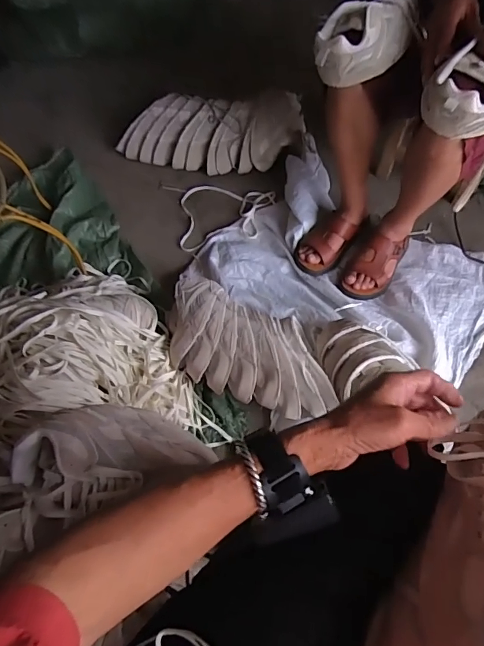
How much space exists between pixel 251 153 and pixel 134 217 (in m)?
0.475

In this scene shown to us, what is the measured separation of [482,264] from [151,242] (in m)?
1.069

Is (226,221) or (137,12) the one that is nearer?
(226,221)

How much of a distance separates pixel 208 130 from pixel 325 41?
83.6 cm

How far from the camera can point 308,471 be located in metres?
0.312

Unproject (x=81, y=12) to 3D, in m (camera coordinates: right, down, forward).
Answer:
(-0.641, -1.238, 1.869)

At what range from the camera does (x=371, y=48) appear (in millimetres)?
833

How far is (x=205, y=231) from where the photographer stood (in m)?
1.511

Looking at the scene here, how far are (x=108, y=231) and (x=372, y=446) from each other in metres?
1.459

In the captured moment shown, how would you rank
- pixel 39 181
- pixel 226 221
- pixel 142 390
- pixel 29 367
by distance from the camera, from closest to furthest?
pixel 29 367 → pixel 142 390 → pixel 226 221 → pixel 39 181

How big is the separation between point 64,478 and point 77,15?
1.980m

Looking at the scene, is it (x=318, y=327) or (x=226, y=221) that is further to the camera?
(x=226, y=221)

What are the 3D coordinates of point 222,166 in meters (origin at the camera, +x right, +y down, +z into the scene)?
(-0.069, -0.558, 1.609)

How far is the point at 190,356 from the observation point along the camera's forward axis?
0.995 meters

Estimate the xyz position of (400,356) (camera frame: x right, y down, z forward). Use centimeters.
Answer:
(34.7, 7.4, 92.5)

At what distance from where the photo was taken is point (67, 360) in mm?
829

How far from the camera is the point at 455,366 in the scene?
1.085 m

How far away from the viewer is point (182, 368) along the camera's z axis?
1.004 meters

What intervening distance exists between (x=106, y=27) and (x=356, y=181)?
1.427 metres

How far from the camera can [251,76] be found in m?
1.920

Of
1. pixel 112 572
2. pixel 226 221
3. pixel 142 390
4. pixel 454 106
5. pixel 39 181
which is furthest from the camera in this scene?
pixel 39 181

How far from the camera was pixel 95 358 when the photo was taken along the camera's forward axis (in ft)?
2.821

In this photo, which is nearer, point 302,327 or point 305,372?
point 305,372
